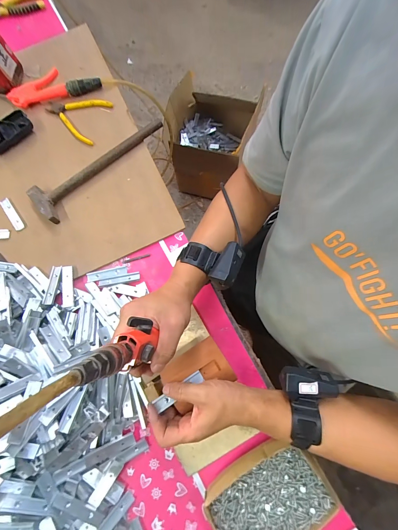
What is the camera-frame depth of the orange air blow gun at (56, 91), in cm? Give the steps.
Opposite edges: (6, 97), (98, 77)
True size across the view ≈ 21.5 cm
Size in the image = √((98 − 6)² + (97 − 77)²) = 94 px
Focal length ≈ 250 px
Distance = focal length × true size / size in the image = 250 × 21.5 / 94 = 57.2 cm
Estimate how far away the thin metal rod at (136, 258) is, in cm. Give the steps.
Opposite edges: (122, 262), (150, 255)
True size across the view ≈ 5.8 cm
Size in the image = √((150 − 122)² + (262 − 255)²) = 29 px
Distance = focal length × true size / size in the image = 250 × 5.8 / 29 = 50.0 cm
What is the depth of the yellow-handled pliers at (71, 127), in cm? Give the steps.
Opposite edges: (45, 108), (112, 108)
True size across the view ≈ 15.1 cm
Size in the image = 112 − 45 = 67 px
Distance = focal length × true size / size in the image = 250 × 15.1 / 67 = 56.3 cm
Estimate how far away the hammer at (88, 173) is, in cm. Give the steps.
Opposite edges: (29, 198), (162, 126)
True size across the view ≈ 32.0 cm
Size in the image = √((162 − 29)² + (198 − 126)²) = 151 px
Distance = focal length × true size / size in the image = 250 × 32.0 / 151 = 53.0 cm
